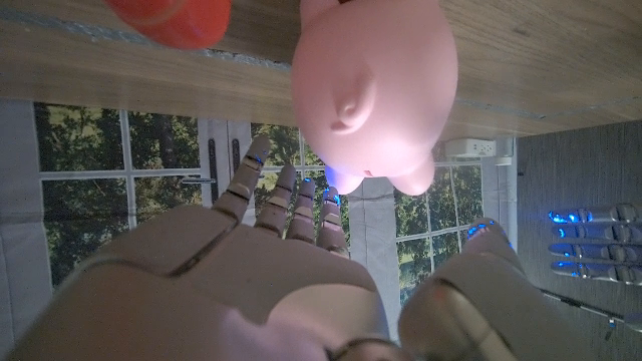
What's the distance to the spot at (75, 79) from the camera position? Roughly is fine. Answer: About 28 centimetres.
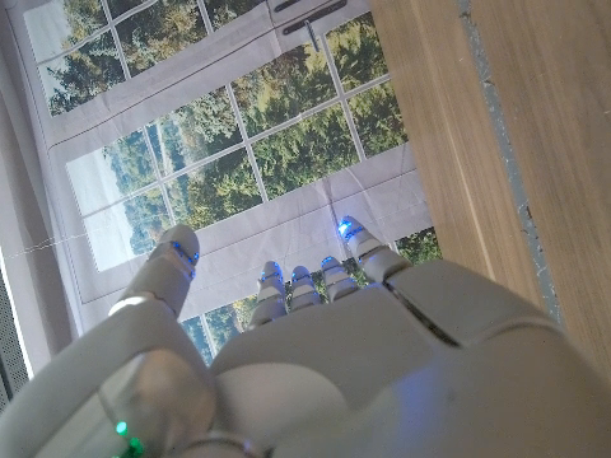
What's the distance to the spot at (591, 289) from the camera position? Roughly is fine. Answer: About 21 centimetres.
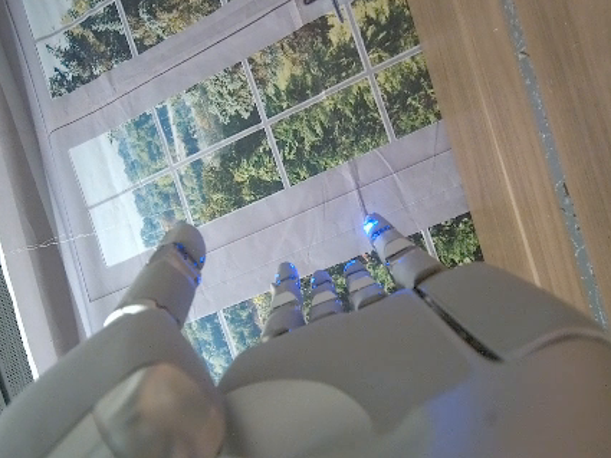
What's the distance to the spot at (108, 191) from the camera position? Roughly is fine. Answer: About 64 centimetres.
